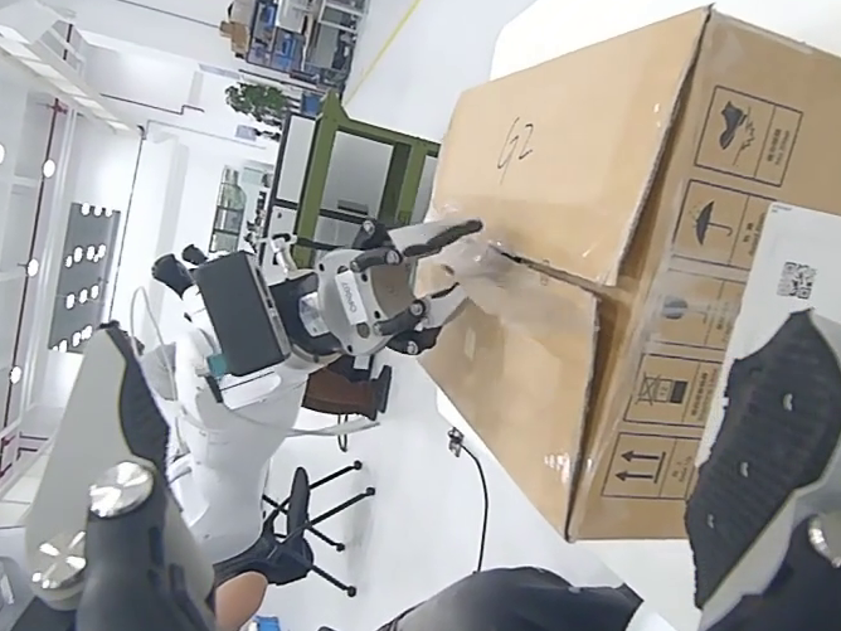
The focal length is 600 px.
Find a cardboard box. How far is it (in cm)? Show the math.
Location: (693, 180)
Opposite edges: (560, 531), (747, 25)
Span in the image = √((747 − 560)² + (531 − 25)²) = 539 px
Actual span ≈ 23.7 cm
Depth = focal length × actual span / span in the image = 600 × 23.7 / 539 = 26.4 cm
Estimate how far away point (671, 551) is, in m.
0.439
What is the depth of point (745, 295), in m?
0.272
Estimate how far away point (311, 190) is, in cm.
200.2
